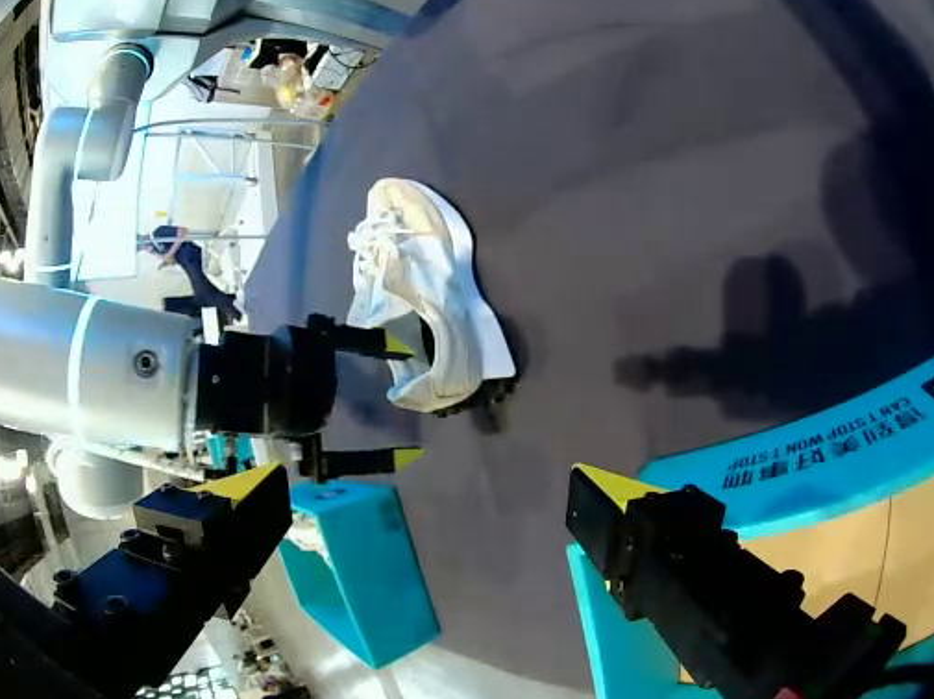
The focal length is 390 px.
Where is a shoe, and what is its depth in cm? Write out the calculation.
Location: (415, 241)
Endpoints: (348, 315), (471, 274)
Span in pixels = √((471 - 348)² + (315 - 274)²) = 130 px
Actual span ≈ 13.4 cm
Depth = focal length × actual span / span in pixels = 390 × 13.4 / 130 = 40.2 cm
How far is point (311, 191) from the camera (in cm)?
73.4
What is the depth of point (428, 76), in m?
0.450
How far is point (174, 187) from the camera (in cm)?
283.4
